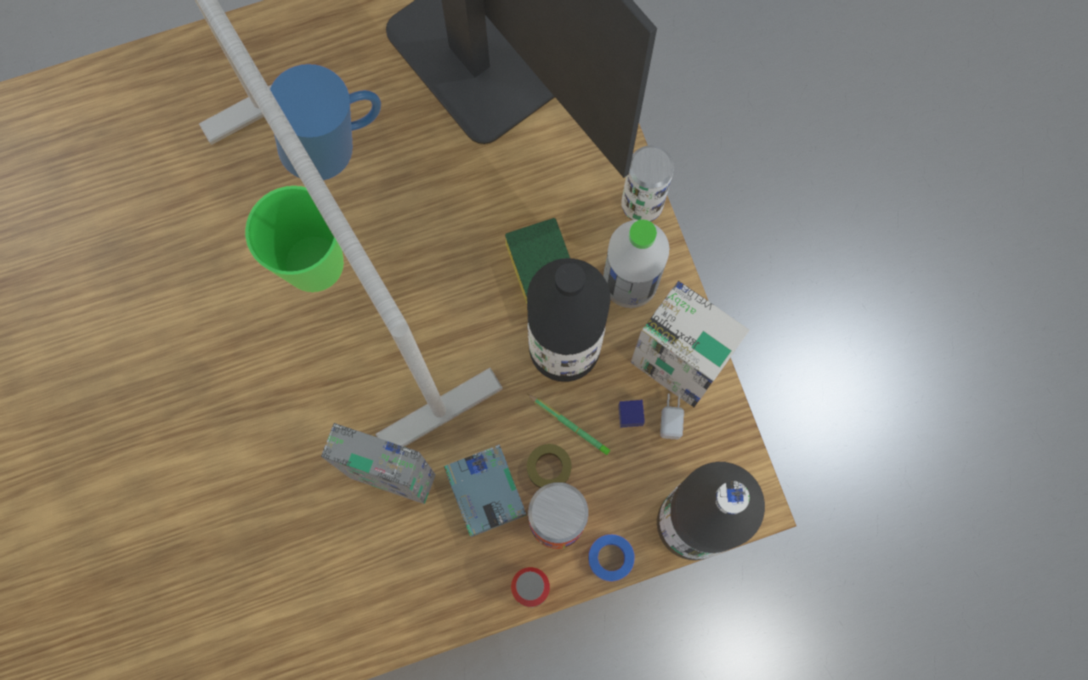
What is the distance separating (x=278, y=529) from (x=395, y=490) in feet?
0.562

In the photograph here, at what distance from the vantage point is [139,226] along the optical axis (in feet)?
5.021

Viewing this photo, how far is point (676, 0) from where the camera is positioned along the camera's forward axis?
2454 mm

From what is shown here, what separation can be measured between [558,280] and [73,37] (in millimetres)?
1662

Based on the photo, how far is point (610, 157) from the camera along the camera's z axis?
4.541ft

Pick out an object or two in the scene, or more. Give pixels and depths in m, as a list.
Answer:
- pen (569, 424): 1.466 m
- plug (671, 422): 1.447 m

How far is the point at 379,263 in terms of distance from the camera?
59.84 inches

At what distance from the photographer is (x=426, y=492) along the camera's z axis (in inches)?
56.22

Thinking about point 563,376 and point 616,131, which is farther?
point 563,376

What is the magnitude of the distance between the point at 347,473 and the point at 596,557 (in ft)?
1.003

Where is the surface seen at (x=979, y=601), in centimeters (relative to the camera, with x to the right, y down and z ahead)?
(78.5, 47.1, 218.6)

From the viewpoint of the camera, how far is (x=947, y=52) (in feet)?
7.969

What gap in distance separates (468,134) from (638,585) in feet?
3.251

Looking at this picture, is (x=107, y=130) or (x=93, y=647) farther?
(x=107, y=130)

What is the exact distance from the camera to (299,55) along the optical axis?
5.195ft

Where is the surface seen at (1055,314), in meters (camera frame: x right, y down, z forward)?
(0.973, -0.049, 2.307)

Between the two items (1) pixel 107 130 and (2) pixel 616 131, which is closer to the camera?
(2) pixel 616 131

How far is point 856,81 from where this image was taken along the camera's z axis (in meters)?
2.415
